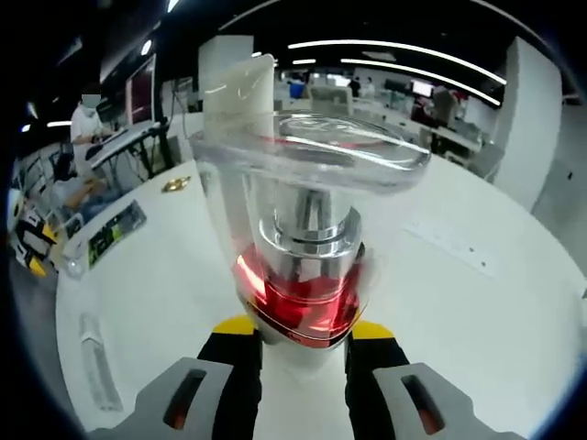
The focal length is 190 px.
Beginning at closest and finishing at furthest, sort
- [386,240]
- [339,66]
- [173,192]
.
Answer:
[386,240]
[173,192]
[339,66]

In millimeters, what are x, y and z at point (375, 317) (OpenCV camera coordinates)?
(68, 86, 167)

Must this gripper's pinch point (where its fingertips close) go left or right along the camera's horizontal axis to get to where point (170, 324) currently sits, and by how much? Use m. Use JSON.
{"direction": "left", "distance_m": 0.150}

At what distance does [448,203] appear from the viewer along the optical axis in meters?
0.338

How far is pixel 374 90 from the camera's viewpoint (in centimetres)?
348.1

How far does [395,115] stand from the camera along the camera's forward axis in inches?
71.25

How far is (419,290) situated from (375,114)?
7.243 ft

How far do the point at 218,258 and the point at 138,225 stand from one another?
0.656ft

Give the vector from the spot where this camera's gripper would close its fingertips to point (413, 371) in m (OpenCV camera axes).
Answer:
(0.027, -0.005, -0.081)

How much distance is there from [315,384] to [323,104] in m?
1.961

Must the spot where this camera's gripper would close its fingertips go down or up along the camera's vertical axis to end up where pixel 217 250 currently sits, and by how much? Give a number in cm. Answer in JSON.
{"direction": "up", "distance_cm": 2.9}

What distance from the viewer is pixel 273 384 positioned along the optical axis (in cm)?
11.8

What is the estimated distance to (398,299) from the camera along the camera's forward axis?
0.181m

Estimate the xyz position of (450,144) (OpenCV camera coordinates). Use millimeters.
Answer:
(1777, -1043, 1717)

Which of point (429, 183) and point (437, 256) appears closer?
point (437, 256)

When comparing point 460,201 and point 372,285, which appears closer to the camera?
point 372,285

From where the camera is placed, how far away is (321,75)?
11.812ft

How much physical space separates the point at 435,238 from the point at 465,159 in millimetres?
2472

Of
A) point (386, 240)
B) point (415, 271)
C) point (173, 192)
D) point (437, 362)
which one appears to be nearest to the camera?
point (437, 362)

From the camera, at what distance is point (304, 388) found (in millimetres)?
117

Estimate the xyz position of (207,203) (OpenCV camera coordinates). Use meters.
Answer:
(-0.165, -0.044, 0.296)

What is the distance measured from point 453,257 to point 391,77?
4.939m

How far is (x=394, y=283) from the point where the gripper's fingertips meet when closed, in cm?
11.2

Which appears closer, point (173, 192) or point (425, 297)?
point (425, 297)

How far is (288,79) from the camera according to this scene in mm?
3571

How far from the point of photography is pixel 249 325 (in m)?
0.088

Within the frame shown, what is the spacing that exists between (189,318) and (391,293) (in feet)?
0.695
